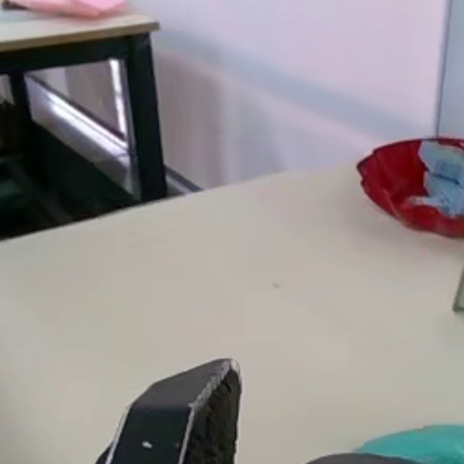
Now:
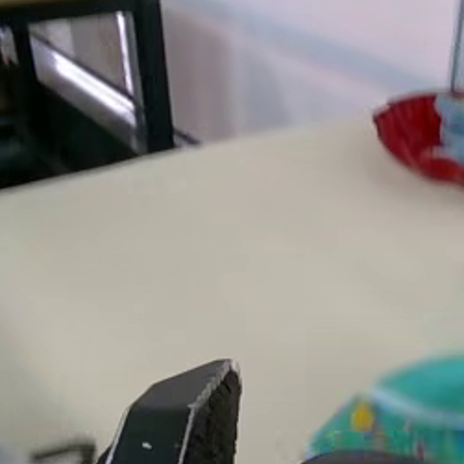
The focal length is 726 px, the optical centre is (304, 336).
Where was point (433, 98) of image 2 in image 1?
[418, 145]
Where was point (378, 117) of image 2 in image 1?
[362, 164]
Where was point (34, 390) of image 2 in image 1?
[15, 449]
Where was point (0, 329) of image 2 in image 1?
out of view
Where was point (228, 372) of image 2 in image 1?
on the gripper
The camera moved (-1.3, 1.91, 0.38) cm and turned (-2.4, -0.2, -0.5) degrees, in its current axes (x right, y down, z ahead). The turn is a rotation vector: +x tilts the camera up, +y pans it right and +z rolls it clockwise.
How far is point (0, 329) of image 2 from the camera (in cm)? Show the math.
In image 1: out of view, so can't triangulate
Estimated depth ≈ 58.0 cm
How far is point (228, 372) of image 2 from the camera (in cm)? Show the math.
In image 1: it moves with the camera, so can't triangulate
Estimated depth ≈ 9.6 cm
